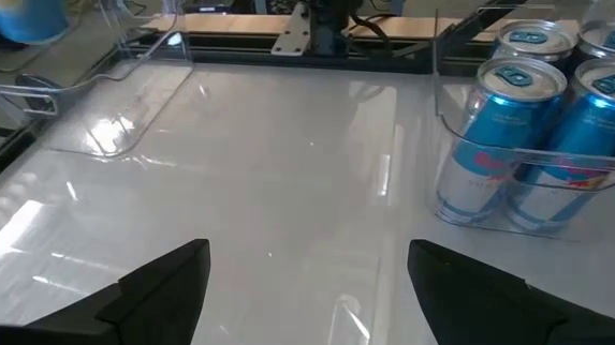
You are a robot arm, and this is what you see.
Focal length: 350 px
Q1. Two claims: the silver can at 536,39 is to the left of the blue can at 30,20, or the silver can at 536,39 is to the right of the blue can at 30,20, from the camera's view. Which direction appears in the false claim: left or right?
A1. Left

Q2. To list the blue can at 30,20 ahead of the silver can at 536,39 when naming things across the image from one edge to the other, which edge, left or right, do you begin at?
A2. Left

